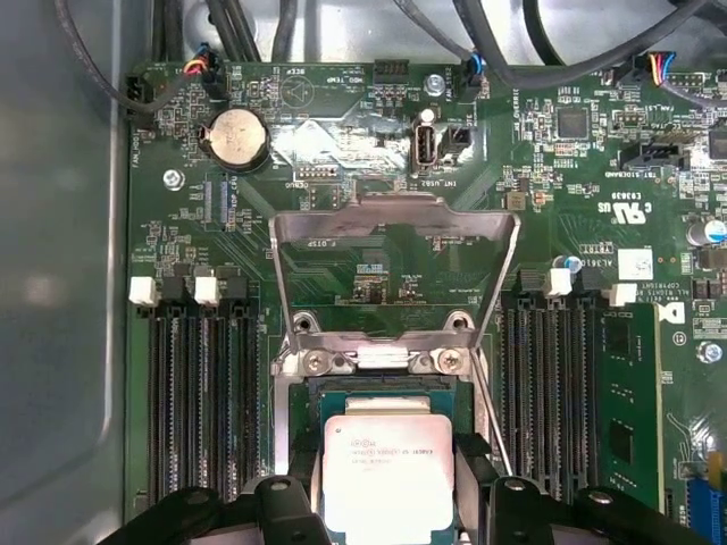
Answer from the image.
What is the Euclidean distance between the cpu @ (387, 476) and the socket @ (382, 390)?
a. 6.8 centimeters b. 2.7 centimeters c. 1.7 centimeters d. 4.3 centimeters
b
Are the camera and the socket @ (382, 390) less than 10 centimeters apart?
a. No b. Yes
a
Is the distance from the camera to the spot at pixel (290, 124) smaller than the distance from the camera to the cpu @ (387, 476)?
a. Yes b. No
b
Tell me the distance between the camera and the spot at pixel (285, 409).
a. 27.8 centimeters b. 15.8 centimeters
b
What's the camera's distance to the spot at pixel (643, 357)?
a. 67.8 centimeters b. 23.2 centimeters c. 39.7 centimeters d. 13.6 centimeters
d
